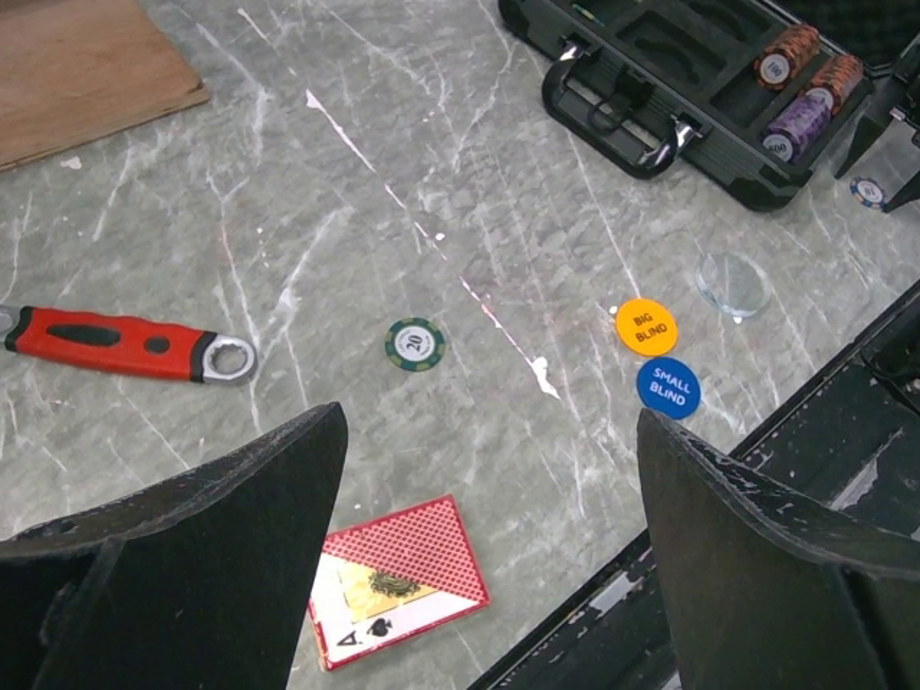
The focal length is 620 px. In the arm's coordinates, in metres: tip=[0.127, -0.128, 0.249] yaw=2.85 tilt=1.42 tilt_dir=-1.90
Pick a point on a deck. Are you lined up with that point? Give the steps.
Deck: pixel (398, 578)
Where the gripper would land if lowered straight down: (404, 578)
Offset right in the image ≈ -0.003 m
Offset up in the image ≈ 0.000 m
Image right, in the arm's axes = (cos(yaw), sin(yaw)) = (cos(2.85), sin(2.85)) = (-0.958, 0.287)
Image up, in the arm's axes = (-sin(yaw), cos(yaw)) = (-0.287, -0.958)
Move = offset right · image right + offset up · image up = -0.003 · (-0.958, 0.287) + 0.000 · (-0.287, -0.958) = (0.003, -0.001) m
New position = tip + move = (0.127, -0.128) + (0.003, -0.001) = (0.130, -0.129) m
Length of the move = √(0.003² + (-0.001)²) = 0.003 m
Lined up (within 0.02 m)? 0.003 < 0.02, so yes
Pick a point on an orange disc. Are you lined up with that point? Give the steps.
Orange disc: pixel (644, 327)
Where the gripper would land if lowered straight down: (404, 578)
Offset right in the image ≈ 0.163 m
Offset up in the image ≈ 0.191 m
Image right, in the arm's axes = (cos(yaw), sin(yaw)) = (cos(2.85), sin(2.85)) = (-0.958, 0.287)
Image up, in the arm's axes = (-sin(yaw), cos(yaw)) = (-0.287, -0.958)
Move = offset right · image right + offset up · image up = 0.163 · (-0.958, 0.287) + 0.191 · (-0.287, -0.958) = (-0.211, -0.136) m
New position = tip + move = (0.127, -0.128) + (-0.211, -0.136) = (-0.084, -0.264) m
Length of the move = √((-0.211)² + (-0.136)²) = 0.251 m
Lined up (within 0.02 m)? 0.251 ≥ 0.02, so no
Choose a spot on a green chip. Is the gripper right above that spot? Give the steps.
Green chip: pixel (417, 344)
Where the gripper would land if lowered straight down: (404, 578)
Offset right in the image ≈ -0.005 m, after correcting for the viewing angle (in raw pixels, the point is right of the landing spot)
Offset up in the image ≈ 0.154 m
Image right, in the arm's axes = (cos(yaw), sin(yaw)) = (cos(2.85), sin(2.85)) = (-0.958, 0.287)
Image up, in the arm's axes = (-sin(yaw), cos(yaw)) = (-0.287, -0.958)
Move = offset right · image right + offset up · image up = -0.005 · (-0.958, 0.287) + 0.154 · (-0.287, -0.958) = (-0.039, -0.149) m
New position = tip + move = (0.127, -0.128) + (-0.039, -0.149) = (0.088, -0.277) m
Length of the move = √((-0.039)² + (-0.149)²) = 0.154 m
Lined up (within 0.02 m)? 0.154 ≥ 0.02, so no
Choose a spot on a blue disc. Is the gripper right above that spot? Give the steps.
Blue disc: pixel (666, 387)
Where the gripper would land if lowered straight down: (404, 578)
Offset right in the image ≈ 0.175 m
Offset up in the image ≈ 0.142 m
Image right, in the arm's axes = (cos(yaw), sin(yaw)) = (cos(2.85), sin(2.85)) = (-0.958, 0.287)
Image up, in the arm's axes = (-sin(yaw), cos(yaw)) = (-0.287, -0.958)
Move = offset right · image right + offset up · image up = 0.175 · (-0.958, 0.287) + 0.142 · (-0.287, -0.958) = (-0.208, -0.086) m
New position = tip + move = (0.127, -0.128) + (-0.208, -0.086) = (-0.081, -0.214) m
Length of the move = √((-0.208)² + (-0.086)²) = 0.225 m
Lined up (within 0.02 m)? 0.225 ≥ 0.02, so no
